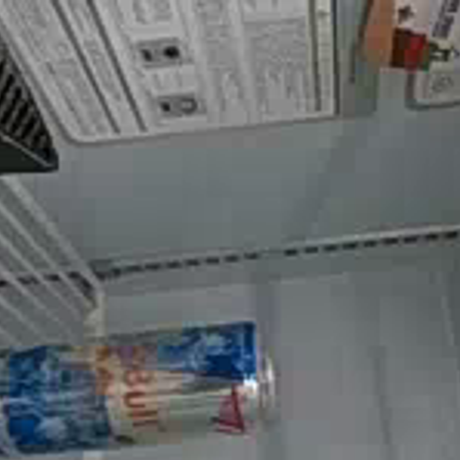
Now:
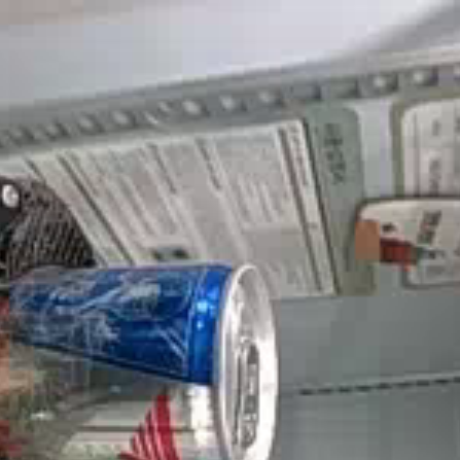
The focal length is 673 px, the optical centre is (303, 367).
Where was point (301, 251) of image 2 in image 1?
[304, 51]
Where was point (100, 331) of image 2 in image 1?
moved
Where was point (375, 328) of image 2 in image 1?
[370, 165]
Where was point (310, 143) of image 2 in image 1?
out of view
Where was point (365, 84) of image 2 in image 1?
out of view
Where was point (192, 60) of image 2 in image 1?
out of view
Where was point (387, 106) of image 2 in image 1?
out of view
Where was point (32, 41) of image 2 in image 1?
out of view
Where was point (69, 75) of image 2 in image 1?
out of view
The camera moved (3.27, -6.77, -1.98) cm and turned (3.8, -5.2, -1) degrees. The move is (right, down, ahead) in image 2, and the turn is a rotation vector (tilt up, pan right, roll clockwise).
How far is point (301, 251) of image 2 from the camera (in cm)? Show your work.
Match in image 1: (304, 51)
Lens distortion: small
Without the rotation = (304, 51) rotated by (-3.8, 5.2, 1) degrees = (369, 103)
Shift in y = 103 - 251 = -148 px
Pixels from centre = 103 - 367 = -264 px
Depth = (focal length * move down - pixels from centre * move ahead) / shift = (673 * (-6.77) - (-264) * (-1.98)) / (-148) = (-4556.21 - 522.72) / (-148) = -5078.93 / (-148) = 34.3 cm
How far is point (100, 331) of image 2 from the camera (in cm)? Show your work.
Match in image 1: it moved, so can't triangulate
Estimated depth: about 13.5 cm
